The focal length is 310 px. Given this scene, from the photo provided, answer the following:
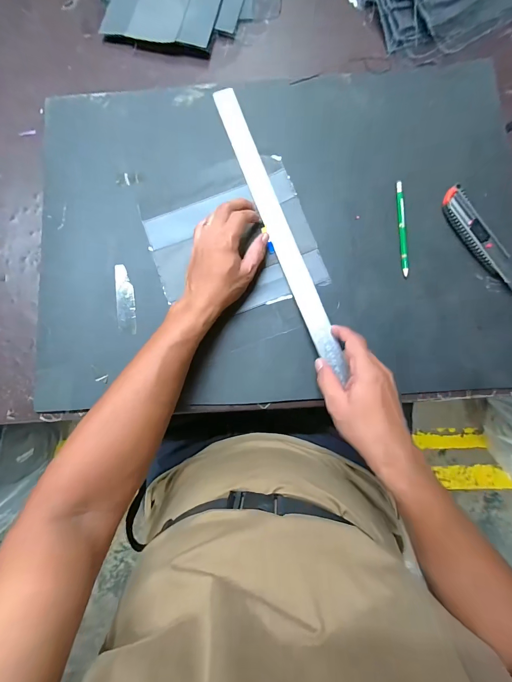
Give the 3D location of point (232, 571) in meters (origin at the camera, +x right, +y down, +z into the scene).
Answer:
(-0.020, 0.193, 0.258)

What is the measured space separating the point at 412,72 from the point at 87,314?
599 millimetres

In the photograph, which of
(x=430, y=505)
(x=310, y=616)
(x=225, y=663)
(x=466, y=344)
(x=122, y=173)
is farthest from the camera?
(x=122, y=173)

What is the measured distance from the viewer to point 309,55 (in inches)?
19.05

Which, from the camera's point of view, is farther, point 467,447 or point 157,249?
point 467,447

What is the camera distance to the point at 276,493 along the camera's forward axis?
1.090 ft

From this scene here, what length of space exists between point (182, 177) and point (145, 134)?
8.8cm

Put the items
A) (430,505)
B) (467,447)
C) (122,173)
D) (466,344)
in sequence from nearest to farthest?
1. (430,505)
2. (466,344)
3. (122,173)
4. (467,447)

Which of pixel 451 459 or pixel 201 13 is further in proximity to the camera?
pixel 451 459

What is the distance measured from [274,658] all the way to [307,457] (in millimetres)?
230

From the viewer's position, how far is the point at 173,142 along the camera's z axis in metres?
0.46

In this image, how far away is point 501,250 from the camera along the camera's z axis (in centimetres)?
40.4

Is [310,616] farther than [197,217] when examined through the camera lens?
No

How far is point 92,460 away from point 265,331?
24.6 centimetres

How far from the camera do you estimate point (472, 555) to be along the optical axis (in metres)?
0.30

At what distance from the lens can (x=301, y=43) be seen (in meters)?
0.48

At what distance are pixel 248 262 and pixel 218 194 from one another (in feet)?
0.44

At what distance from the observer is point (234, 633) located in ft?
0.64

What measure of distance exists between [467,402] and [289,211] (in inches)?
44.24

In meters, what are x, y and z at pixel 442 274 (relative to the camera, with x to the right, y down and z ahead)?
(0.258, -0.092, 0.423)

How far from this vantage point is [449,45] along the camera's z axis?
0.46 metres

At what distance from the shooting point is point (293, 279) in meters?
0.41

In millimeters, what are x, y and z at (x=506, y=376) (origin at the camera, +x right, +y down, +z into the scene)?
(322, 45, 394)
